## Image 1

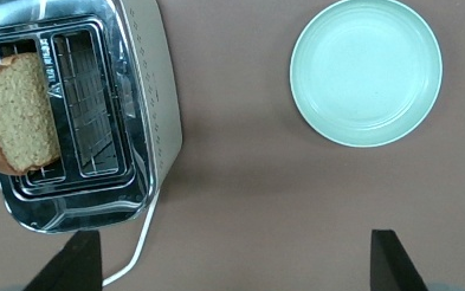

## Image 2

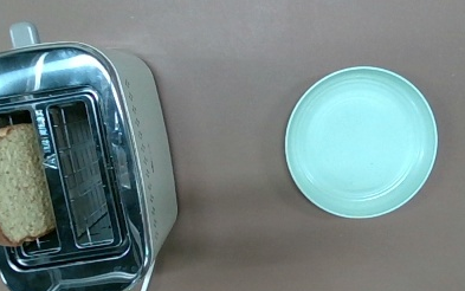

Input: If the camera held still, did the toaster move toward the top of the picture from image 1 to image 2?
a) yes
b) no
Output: b)
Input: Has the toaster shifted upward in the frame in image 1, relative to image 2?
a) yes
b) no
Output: a)
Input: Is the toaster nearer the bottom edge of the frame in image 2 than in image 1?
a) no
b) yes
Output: b)
